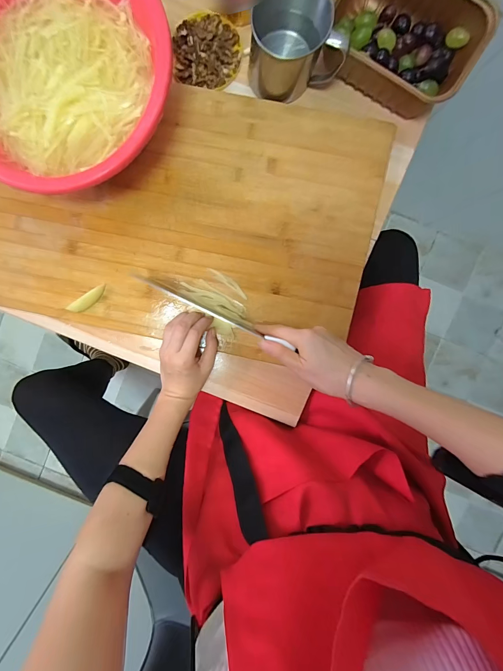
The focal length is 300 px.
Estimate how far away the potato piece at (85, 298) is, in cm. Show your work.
Edge pixels: (67, 310), (104, 284)
True size ≈ 6.5 cm
Size in the image = √((104 − 67)² + (310 − 284)²) = 45 px
Distance from the camera = focal length × true size / size in the image = 300 × 6.5 / 45 = 43.3 cm
